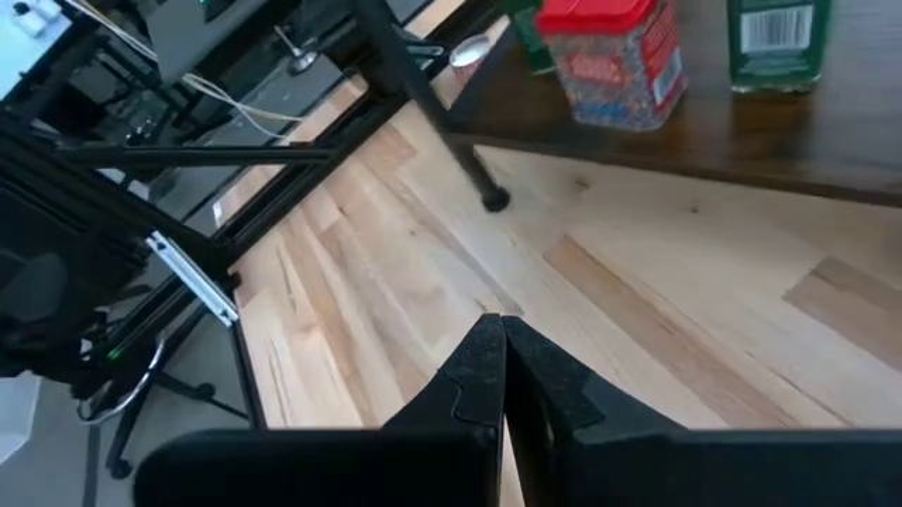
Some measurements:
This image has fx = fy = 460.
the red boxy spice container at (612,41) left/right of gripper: right
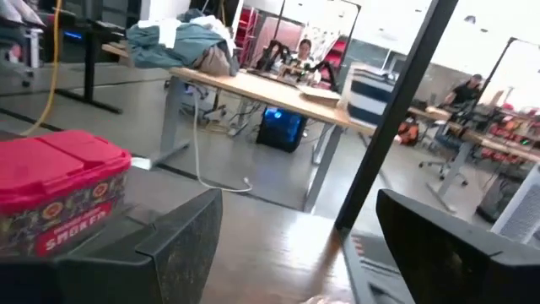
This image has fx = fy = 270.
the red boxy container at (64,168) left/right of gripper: left
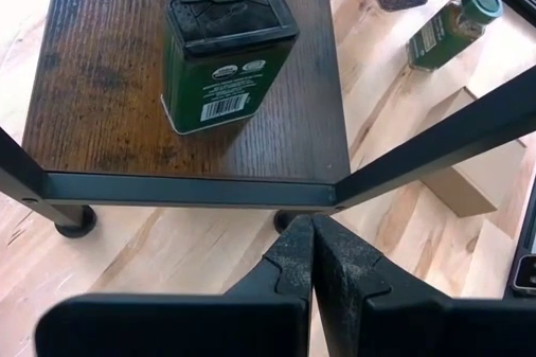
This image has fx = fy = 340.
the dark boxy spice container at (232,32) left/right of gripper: left
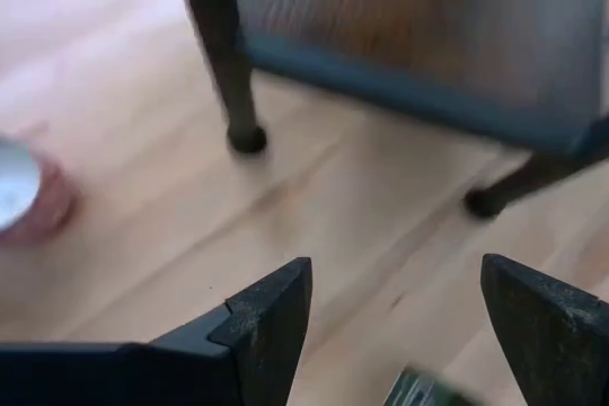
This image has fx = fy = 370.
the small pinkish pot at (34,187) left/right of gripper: left
